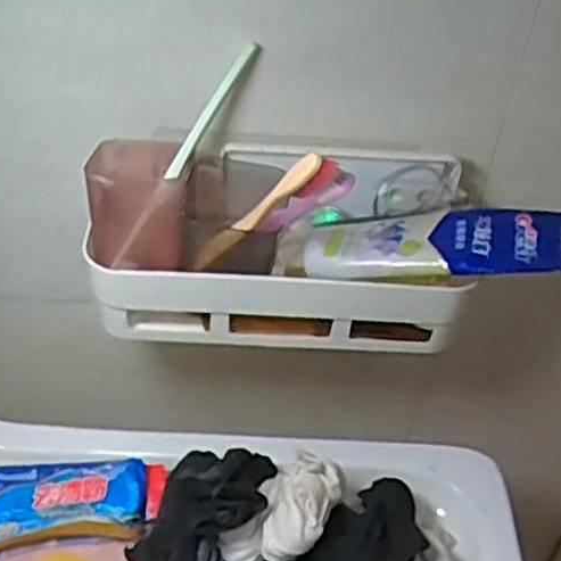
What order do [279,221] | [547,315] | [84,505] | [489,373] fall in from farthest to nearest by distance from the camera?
[489,373] → [547,315] → [84,505] → [279,221]

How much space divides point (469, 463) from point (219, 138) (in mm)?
313

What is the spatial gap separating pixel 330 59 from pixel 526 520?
54.5 centimetres

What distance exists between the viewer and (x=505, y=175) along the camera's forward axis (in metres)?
0.65

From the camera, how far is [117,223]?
1.786 ft

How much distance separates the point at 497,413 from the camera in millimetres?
784

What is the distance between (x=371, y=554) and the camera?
560 millimetres

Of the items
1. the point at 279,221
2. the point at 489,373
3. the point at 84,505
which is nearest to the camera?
the point at 279,221

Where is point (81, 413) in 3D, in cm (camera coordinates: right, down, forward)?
(-18.2, 12.2, 76.4)

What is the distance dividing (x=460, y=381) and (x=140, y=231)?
34.8cm

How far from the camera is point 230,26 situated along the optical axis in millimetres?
538

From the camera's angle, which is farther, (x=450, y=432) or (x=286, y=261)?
(x=450, y=432)

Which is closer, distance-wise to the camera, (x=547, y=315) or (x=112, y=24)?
(x=112, y=24)

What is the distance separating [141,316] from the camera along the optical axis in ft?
1.83

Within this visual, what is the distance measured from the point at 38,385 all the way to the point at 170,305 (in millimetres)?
257

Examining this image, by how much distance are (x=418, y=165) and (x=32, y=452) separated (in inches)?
14.08

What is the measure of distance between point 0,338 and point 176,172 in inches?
10.87

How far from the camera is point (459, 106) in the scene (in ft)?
1.88

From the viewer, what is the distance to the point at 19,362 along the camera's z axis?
28.58 inches

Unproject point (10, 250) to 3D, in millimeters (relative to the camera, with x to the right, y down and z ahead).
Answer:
(-213, -23, 662)

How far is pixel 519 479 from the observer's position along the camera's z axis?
845 millimetres

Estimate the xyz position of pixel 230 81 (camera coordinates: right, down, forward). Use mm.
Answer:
(-33, -130, 554)

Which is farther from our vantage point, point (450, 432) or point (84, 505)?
point (450, 432)
